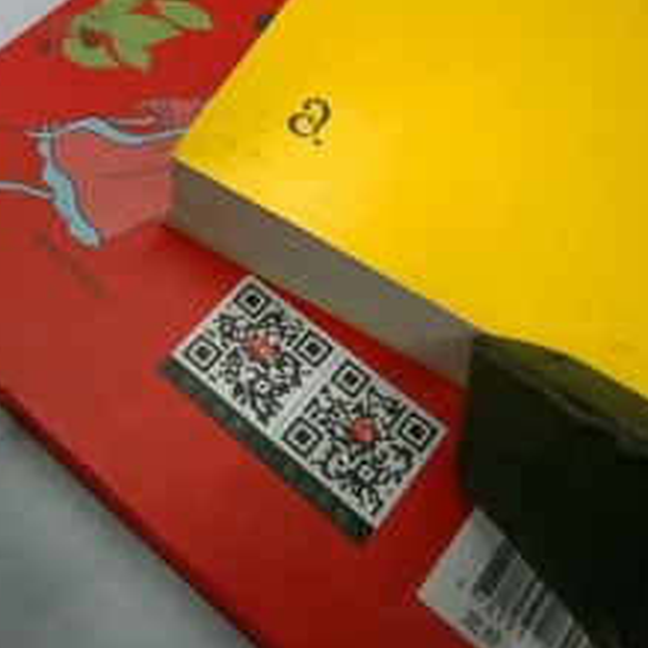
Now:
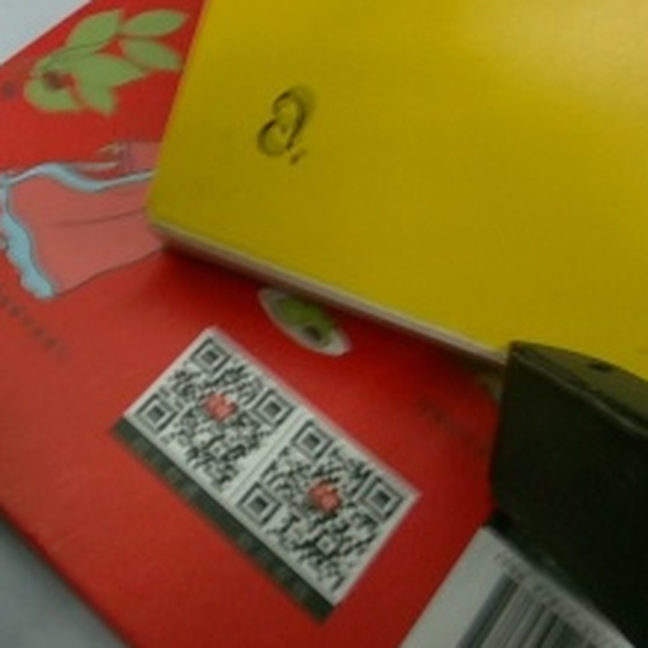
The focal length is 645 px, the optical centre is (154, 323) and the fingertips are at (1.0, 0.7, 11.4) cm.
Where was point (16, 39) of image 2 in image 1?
out of view
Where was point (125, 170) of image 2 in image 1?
[164, 125]
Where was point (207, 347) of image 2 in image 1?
[249, 292]
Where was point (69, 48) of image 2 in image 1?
[104, 7]
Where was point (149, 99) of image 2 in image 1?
[183, 57]
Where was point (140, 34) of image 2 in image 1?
out of view
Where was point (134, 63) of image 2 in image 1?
[168, 22]
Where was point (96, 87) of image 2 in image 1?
[132, 45]
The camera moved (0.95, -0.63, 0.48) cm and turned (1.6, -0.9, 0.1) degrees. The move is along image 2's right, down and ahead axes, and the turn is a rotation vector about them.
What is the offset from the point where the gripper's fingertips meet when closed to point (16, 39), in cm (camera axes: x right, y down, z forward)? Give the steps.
In image 1: out of view, so can't triangulate
Depth by eye ≈ 15.5 cm
Right of the camera = (x - centre x) · depth / focal length = (16 - 154) · 15.5 / 645 = -3.3 cm
Down from the camera = (y - centre y) · depth / focal length = (39 - 323) · 15.5 / 645 = -6.8 cm
Offset = (right, down, depth) - fingertips = (-3.3, -6.8, 15.5) - (1.0, 0.7, 11.4) = (-4.3, -7.5, 4.1) cm
Between the fingers? no
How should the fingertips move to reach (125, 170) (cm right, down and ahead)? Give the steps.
In image 1: (164, 125)
Lens distortion: small
Without the rotation = (164, 125) rotated by (-1.6, 0.9, -0.1) degrees = (174, 144)
Shift in x = 174 - 125 = 49 px
Pixels from centre = 174 - 154 = 20 px
Depth = (focal length · move right - pixels from centre · move ahead) / shift = (645 · 0.95 - 20 · 0.48) / 49 = (612.75 - 9.6) / 49 = 603.15 / 49 = 12.3 cm
Right of the camera = (x - centre x) · depth / focal length = (125 - 154) · 12.3 / 645 = -0.6 cm
Down from the camera = (y - centre y) · depth / focal length = (170 - 323) · 12.3 / 645 = -2.9 cm
Offset = (right, down, depth) - fingertips = (-0.6, -2.9, 12.3) - (1.0, 0.7, 11.4) = (-1.6, -3.6, 0.9) cm
Between the fingers? no
